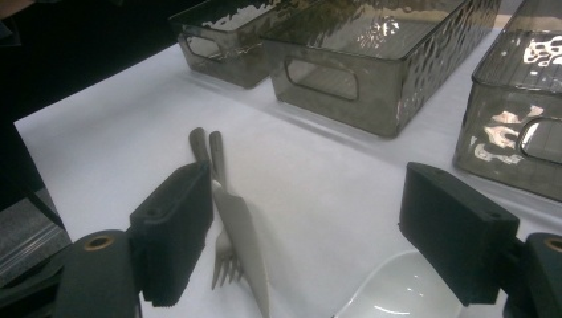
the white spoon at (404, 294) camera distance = 16.7 cm
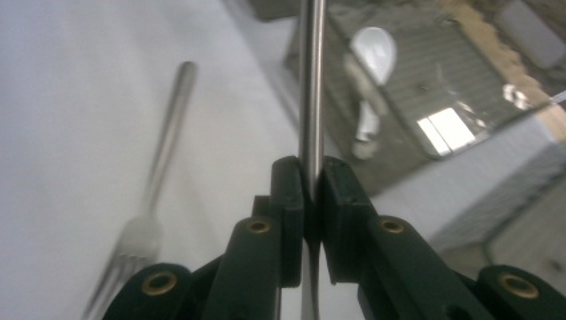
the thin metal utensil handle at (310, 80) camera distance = 8.4 cm
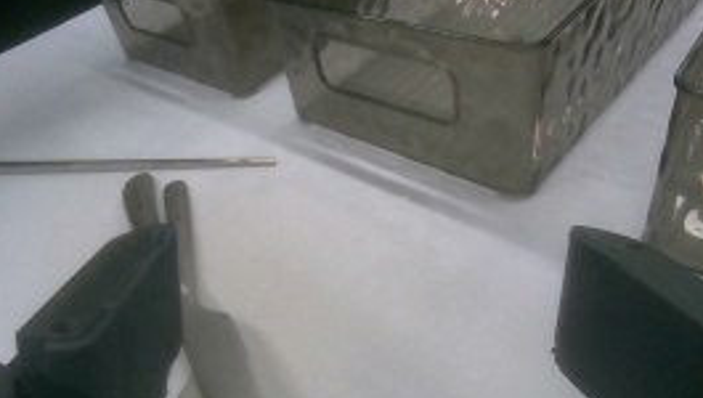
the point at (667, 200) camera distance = 21.2 cm
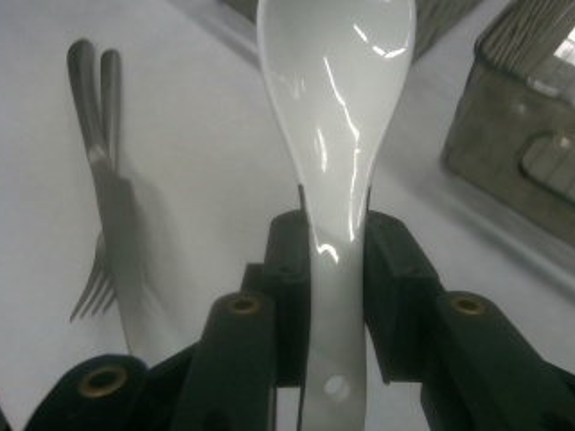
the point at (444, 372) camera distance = 6.0 cm
